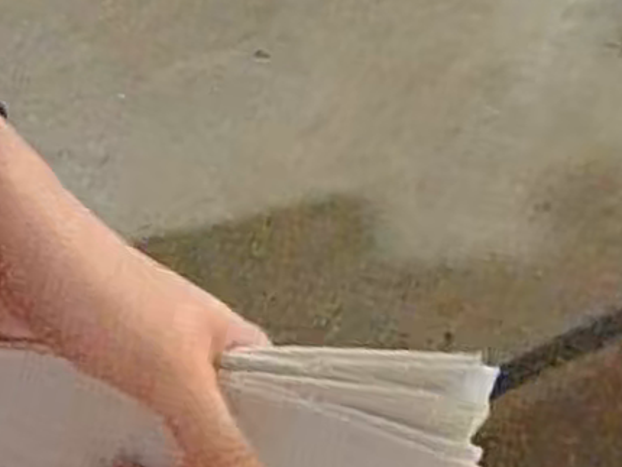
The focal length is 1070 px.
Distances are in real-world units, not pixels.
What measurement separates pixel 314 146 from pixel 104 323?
91.5cm

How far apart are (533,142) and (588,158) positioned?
61 mm

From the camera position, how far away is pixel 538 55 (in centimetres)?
126.1

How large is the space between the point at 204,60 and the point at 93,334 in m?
0.970

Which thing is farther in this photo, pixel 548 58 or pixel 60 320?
pixel 548 58

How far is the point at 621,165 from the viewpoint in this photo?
1.206 meters

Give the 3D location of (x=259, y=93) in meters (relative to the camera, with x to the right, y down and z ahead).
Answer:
(-0.061, -0.165, 1.251)

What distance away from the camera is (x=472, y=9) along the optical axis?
128.9cm

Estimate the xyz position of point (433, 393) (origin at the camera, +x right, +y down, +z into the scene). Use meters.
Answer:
(0.034, 0.045, 0.305)

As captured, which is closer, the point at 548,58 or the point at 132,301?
the point at 132,301

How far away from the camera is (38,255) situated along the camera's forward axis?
0.331 m

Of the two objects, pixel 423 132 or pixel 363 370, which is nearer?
pixel 363 370

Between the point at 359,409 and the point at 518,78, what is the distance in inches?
39.10

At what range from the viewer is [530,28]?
1.273 m

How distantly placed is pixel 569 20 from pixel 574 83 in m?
0.078

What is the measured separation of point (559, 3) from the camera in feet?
4.179

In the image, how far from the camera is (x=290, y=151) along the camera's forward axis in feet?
4.032

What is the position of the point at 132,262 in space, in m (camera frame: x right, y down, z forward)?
(-0.056, 0.009, 0.331)

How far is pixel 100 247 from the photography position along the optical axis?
1.087ft

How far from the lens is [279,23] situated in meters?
1.286

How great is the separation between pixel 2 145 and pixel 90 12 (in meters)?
0.968
